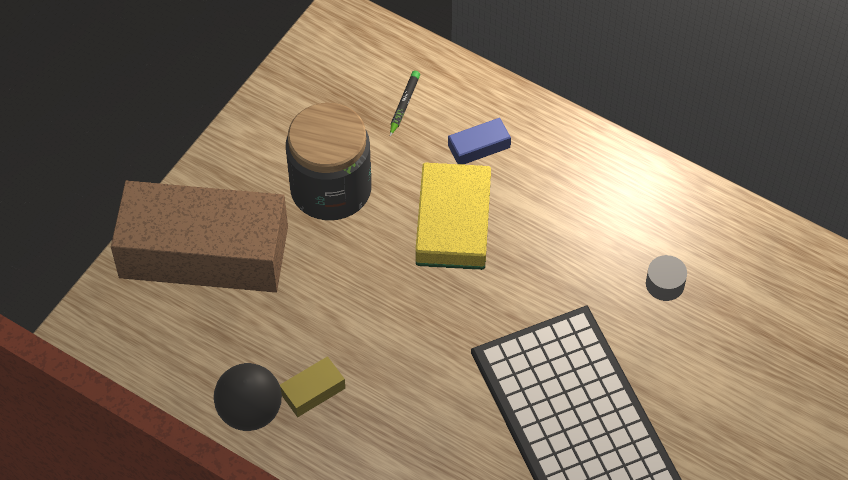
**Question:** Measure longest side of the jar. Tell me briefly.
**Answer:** Maybe 13 centimetres.

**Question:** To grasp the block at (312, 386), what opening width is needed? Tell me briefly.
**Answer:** 4 centimetres

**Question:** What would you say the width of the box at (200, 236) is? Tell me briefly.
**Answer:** Maybe 10 centimetres.

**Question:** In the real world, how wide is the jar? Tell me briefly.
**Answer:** 9 centimetres

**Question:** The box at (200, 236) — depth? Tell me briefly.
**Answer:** 198 centimetres from the camera.

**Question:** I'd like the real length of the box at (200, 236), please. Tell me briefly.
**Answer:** I'd guess 17 centimetres.

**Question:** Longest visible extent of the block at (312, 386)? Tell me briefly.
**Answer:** Around 6 centimetres long.

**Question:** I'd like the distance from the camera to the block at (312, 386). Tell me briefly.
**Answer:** Maybe 194 centimetres.

